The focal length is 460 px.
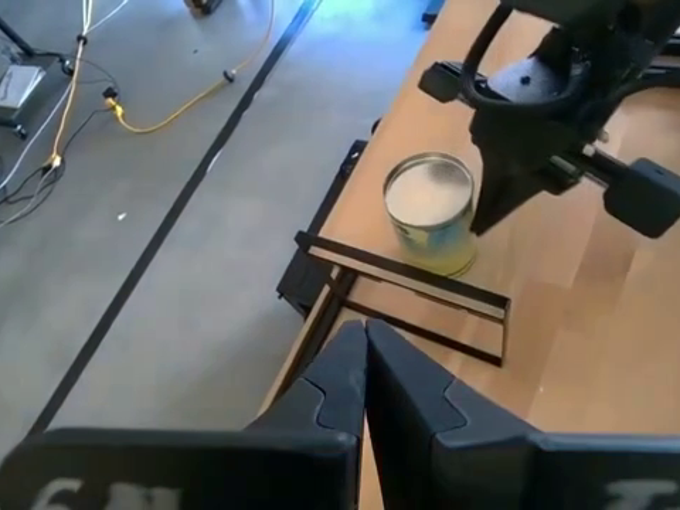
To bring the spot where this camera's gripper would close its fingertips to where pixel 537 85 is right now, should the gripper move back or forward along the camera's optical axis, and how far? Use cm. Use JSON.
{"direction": "forward", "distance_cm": 15.2}

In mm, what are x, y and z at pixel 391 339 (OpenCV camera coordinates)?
(10, 17, 93)

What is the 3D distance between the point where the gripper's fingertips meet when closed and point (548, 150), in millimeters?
213

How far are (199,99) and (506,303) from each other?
7.593 feet

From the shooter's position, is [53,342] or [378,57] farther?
[378,57]

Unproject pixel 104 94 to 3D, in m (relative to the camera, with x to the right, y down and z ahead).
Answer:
(-1.321, -0.900, 2.496)

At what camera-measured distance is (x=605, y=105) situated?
0.27m

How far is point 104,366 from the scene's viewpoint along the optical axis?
1.73 metres

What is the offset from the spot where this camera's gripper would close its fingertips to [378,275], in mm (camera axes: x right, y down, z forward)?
(30, -2, 310)

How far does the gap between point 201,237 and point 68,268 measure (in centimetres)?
70.1

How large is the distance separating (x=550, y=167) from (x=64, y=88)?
3.27 meters

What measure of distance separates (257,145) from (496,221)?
182.4 centimetres

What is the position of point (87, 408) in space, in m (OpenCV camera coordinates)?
(-0.950, 0.577, 1.658)

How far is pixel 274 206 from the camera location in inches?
72.86

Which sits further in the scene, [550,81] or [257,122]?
[257,122]

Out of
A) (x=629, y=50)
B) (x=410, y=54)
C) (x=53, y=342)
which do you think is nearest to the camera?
(x=629, y=50)

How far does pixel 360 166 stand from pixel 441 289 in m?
0.18

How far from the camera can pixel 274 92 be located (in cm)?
218.8

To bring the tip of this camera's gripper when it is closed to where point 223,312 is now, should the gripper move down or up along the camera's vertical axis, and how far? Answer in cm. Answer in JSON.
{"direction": "down", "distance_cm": 19.3}

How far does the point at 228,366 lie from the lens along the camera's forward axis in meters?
1.57

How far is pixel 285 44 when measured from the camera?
7.692 feet

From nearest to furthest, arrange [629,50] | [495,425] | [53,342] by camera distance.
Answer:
[495,425]
[629,50]
[53,342]

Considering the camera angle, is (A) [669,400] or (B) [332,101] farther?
(B) [332,101]

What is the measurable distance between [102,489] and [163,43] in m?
3.14

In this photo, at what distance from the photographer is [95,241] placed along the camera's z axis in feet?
6.78

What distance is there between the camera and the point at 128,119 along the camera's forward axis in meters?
2.43

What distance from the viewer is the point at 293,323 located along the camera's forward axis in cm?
157.7
